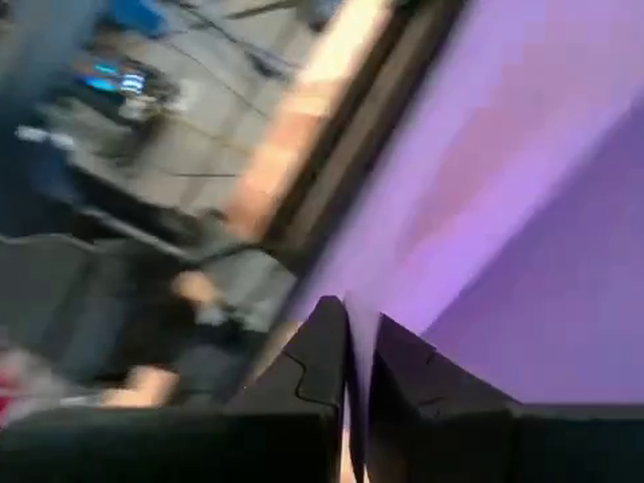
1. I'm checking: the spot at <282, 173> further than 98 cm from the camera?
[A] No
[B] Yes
[A]
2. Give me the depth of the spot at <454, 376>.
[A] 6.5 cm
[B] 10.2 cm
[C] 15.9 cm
[A]
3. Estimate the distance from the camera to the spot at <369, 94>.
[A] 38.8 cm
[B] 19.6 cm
[A]
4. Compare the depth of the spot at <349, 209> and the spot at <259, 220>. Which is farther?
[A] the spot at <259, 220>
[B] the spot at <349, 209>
[A]
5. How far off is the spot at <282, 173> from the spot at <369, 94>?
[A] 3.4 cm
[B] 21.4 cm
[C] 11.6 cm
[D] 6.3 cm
[C]
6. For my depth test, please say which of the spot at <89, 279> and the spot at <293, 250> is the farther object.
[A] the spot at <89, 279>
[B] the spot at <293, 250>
[B]
